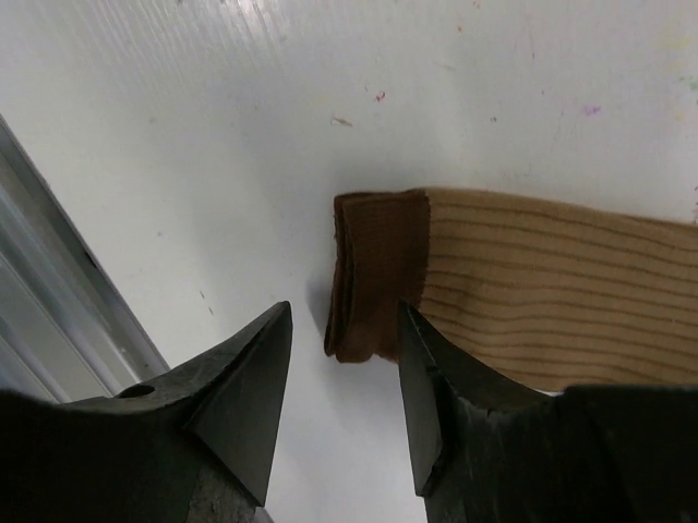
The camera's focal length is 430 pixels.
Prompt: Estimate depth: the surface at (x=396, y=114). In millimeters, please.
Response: 135

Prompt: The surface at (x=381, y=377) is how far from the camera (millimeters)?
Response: 186

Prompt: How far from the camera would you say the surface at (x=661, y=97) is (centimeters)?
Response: 12.8

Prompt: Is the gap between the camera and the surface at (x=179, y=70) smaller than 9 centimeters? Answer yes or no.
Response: No.

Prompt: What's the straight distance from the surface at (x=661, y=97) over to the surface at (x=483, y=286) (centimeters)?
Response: 7.8

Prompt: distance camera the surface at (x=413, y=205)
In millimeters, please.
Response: 141

